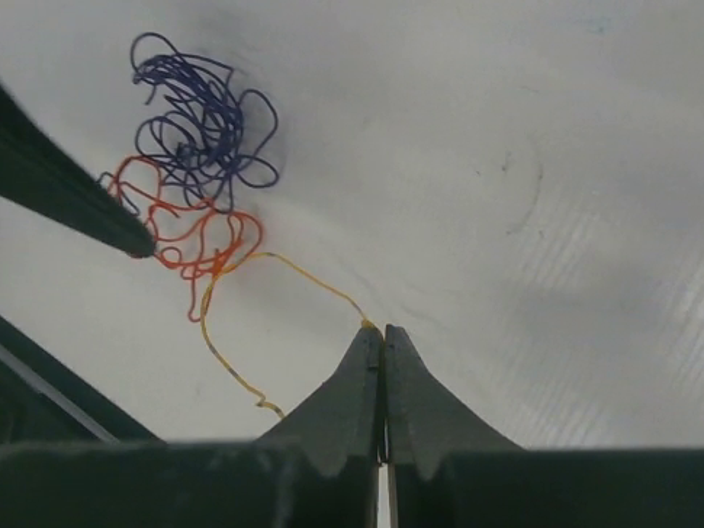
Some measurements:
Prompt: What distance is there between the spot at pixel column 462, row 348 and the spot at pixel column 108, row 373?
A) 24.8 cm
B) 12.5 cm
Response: A)

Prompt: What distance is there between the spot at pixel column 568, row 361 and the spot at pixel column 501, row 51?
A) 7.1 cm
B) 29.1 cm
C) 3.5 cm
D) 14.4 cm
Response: D)

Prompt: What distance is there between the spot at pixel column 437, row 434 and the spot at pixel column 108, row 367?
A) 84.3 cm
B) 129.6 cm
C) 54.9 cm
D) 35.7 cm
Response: D)

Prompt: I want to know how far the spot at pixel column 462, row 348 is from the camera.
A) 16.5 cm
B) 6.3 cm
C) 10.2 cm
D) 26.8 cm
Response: D)

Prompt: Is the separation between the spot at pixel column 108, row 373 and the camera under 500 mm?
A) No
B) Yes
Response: B)

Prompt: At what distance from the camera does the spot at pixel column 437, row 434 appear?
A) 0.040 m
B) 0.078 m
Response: B)

